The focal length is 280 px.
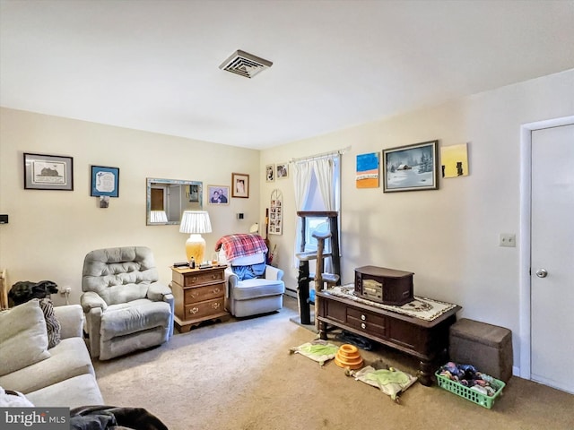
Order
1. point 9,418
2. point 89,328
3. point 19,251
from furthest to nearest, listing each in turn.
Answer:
point 19,251 > point 89,328 > point 9,418

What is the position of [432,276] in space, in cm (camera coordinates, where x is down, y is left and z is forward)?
(62, -148, 287)

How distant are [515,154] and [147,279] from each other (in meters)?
3.89

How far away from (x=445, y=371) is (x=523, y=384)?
641 mm

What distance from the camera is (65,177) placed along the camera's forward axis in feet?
11.0

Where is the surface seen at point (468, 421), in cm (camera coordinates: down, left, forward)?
(137, -120, 187)

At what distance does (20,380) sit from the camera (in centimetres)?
156

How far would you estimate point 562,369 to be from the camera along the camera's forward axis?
219 centimetres

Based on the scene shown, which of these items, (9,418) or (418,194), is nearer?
(9,418)

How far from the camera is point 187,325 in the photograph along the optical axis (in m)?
3.26

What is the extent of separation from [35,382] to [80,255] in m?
2.24

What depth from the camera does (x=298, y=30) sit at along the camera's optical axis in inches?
67.3

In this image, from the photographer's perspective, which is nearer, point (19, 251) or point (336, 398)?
point (336, 398)

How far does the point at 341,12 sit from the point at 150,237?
141 inches

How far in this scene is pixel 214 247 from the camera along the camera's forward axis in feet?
14.7

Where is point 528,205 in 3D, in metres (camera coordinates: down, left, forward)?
(-0.08, -2.02, 2.36)

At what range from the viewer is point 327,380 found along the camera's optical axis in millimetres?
2312

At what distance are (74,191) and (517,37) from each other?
4.40 m

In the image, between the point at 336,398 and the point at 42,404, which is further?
the point at 336,398

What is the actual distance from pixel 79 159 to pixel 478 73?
4.23 meters

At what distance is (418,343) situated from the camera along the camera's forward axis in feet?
7.48

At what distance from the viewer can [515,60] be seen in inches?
79.1

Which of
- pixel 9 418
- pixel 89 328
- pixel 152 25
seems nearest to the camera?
pixel 9 418
